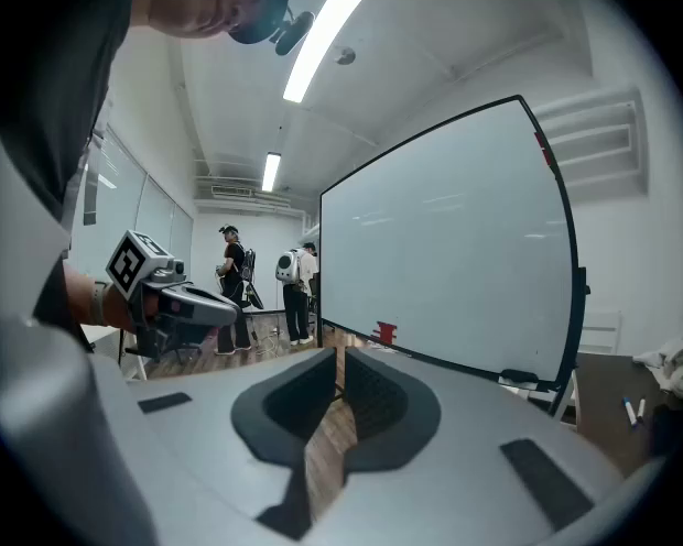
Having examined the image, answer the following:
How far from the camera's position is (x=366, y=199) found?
0.806 m

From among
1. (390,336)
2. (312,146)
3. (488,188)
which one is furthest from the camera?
(312,146)

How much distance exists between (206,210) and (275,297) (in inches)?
122.31

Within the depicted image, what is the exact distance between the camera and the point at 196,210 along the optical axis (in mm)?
3524

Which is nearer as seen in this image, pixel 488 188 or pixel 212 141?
pixel 488 188

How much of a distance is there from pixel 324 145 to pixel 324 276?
2673 mm

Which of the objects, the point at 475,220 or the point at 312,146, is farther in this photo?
the point at 312,146

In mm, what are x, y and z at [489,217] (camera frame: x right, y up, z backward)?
(446, 166, -385)

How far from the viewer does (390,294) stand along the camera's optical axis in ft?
2.237

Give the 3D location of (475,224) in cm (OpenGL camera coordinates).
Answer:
(41.7, 15.2, -42.2)

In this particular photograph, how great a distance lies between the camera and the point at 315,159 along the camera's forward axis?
9.308 feet

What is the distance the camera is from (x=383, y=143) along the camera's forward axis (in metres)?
2.068

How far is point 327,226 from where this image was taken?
1088 mm

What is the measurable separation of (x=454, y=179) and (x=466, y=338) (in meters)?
0.532

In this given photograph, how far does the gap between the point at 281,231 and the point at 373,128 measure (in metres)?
3.543

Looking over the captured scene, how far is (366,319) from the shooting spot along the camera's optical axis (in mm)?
786

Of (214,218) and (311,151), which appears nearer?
(311,151)

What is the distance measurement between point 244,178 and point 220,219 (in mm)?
1400

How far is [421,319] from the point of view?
0.565 meters

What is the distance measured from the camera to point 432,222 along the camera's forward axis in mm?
539

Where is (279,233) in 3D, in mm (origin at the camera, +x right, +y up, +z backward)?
(-1784, 1116, -4533)

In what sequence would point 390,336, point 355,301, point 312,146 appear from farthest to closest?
point 312,146 > point 355,301 > point 390,336

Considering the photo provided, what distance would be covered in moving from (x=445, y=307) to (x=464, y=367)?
0.210 meters
